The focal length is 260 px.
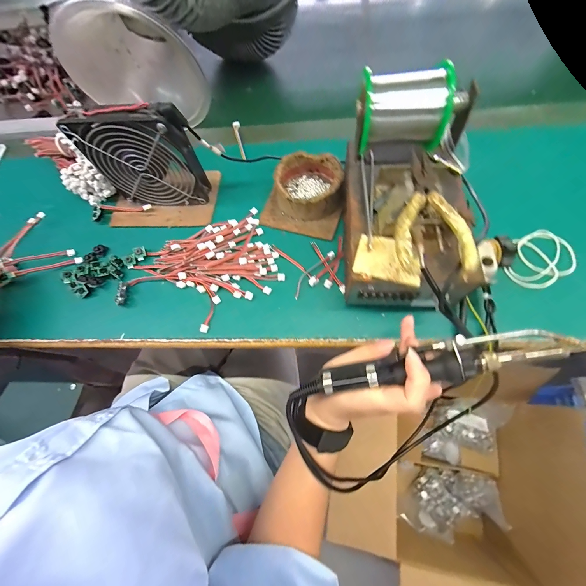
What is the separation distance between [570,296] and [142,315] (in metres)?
0.79

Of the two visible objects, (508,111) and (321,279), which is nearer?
(321,279)

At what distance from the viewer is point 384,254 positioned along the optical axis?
0.771 feet

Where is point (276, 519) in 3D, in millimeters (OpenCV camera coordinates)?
(-18, 242, 281)

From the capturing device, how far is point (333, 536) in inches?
25.24

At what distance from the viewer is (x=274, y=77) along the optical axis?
1.575 feet

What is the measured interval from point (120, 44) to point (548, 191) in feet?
2.62

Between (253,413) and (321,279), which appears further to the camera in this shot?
(253,413)

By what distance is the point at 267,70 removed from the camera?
483mm

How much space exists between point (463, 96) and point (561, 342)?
22.5 centimetres

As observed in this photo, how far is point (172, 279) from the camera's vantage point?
1.058 feet

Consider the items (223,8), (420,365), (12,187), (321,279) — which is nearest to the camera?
(420,365)

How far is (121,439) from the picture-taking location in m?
0.26

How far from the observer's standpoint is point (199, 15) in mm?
323

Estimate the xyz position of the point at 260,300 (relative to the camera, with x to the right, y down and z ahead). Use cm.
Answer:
(-3.8, 0.9, 30.9)

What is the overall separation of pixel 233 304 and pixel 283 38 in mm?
468

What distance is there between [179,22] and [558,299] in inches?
32.09

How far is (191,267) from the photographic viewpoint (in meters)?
0.32

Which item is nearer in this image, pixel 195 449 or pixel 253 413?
pixel 195 449

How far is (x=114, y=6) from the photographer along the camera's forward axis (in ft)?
0.92

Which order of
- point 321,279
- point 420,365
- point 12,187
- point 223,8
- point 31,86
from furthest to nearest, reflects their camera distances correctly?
point 31,86, point 12,187, point 223,8, point 321,279, point 420,365

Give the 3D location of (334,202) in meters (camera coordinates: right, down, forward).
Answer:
(0.050, -0.111, 0.325)

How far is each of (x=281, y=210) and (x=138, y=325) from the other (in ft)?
0.74
